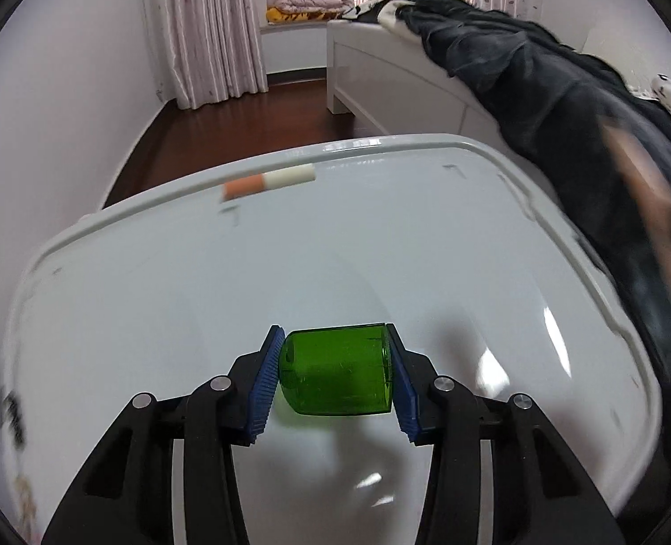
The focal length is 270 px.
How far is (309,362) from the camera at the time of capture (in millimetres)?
99

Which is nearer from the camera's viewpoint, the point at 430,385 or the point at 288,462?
the point at 430,385

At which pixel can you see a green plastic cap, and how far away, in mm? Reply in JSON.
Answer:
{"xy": [336, 370], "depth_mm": 96}

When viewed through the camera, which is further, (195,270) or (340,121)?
(340,121)

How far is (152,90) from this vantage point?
1041 millimetres

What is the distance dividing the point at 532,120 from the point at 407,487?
384 millimetres

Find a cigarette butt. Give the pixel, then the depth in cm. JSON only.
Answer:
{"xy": [269, 182], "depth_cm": 22.6}

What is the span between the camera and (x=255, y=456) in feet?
0.38

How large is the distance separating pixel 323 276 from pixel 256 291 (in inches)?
1.79

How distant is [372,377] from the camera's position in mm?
93

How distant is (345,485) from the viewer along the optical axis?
10.7cm

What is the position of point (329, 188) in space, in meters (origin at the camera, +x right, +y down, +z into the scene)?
(-0.005, -0.074, 0.232)

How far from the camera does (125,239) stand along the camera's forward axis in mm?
201

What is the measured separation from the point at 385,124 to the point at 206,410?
2.732 ft

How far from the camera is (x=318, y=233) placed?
20.2 cm

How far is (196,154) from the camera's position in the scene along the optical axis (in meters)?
1.00

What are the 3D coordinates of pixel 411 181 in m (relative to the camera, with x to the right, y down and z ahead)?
(0.072, -0.086, 0.241)

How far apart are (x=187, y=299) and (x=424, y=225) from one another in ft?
0.61

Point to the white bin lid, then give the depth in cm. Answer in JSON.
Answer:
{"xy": [153, 289], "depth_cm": 17.2}

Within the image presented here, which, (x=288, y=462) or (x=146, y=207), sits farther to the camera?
(x=146, y=207)
